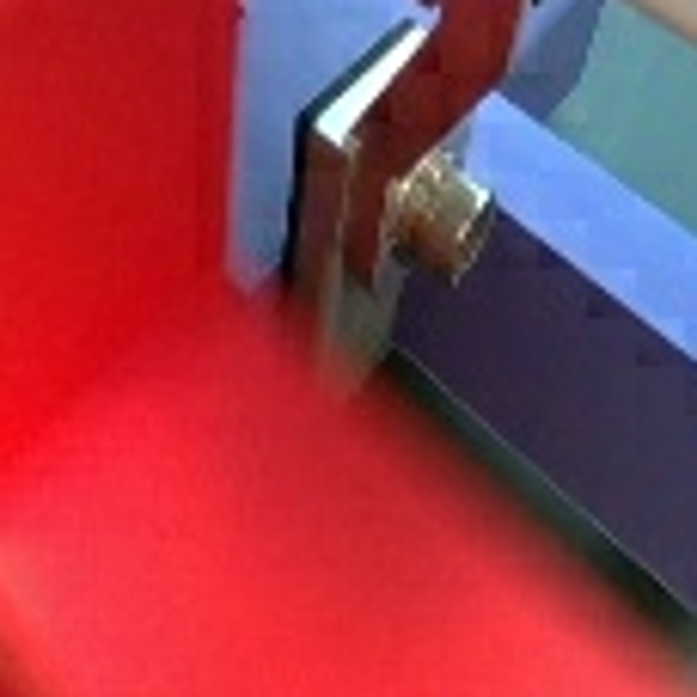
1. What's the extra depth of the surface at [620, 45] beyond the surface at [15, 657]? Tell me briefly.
159mm, approximately.
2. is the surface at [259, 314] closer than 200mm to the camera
Yep.
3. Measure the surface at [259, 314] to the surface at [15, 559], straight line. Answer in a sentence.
I'd say 27mm.
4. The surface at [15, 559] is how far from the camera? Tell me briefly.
Around 70mm.
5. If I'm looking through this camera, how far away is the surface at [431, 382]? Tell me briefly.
About 174mm from the camera.
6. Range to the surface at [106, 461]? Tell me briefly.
Close to 75mm.
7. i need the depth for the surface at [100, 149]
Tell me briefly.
Looks like 64mm.
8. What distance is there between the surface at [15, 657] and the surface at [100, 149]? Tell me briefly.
Looks like 30mm.
